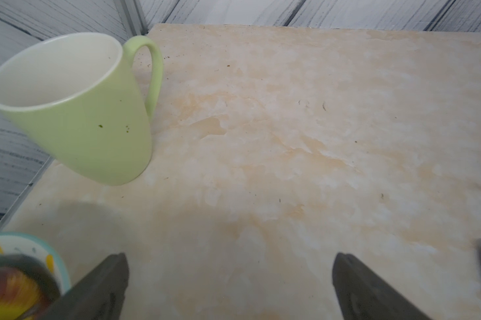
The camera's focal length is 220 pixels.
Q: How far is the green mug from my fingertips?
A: 102 millimetres
